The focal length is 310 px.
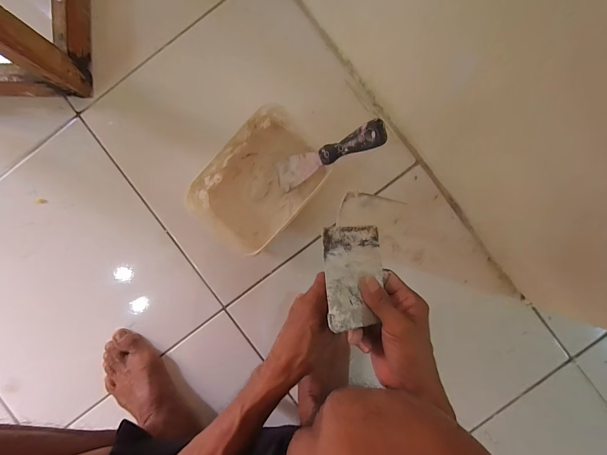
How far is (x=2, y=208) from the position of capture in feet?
1.64

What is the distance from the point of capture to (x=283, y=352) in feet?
1.11

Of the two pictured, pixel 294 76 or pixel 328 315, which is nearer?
pixel 328 315

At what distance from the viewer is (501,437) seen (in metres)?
0.50

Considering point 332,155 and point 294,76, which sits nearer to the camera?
point 332,155

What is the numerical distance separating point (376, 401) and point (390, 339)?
0.585 feet

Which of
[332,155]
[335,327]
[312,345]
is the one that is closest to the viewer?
[335,327]

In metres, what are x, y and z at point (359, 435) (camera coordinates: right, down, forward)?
(0.022, 0.083, 0.123)

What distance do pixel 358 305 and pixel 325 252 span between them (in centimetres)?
6.8

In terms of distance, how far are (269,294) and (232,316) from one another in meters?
0.07

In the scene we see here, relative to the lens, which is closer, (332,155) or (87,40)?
(332,155)

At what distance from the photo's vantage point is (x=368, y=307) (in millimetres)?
328

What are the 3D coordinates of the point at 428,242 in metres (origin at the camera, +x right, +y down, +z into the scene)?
(0.201, 0.025, 0.505)

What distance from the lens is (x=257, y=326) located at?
498 millimetres

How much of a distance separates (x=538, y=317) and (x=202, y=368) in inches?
22.23

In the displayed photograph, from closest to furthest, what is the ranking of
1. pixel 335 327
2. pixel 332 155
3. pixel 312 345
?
pixel 335 327, pixel 312 345, pixel 332 155

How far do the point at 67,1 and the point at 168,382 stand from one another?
602mm

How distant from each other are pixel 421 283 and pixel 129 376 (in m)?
0.48

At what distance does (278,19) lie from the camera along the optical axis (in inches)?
20.25

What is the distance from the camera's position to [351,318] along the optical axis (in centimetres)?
31.7

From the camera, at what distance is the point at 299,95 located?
51.6 centimetres

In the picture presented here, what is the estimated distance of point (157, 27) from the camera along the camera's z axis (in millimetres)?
505

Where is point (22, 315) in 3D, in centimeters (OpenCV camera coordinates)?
(-48.0, 15.1, 52.2)
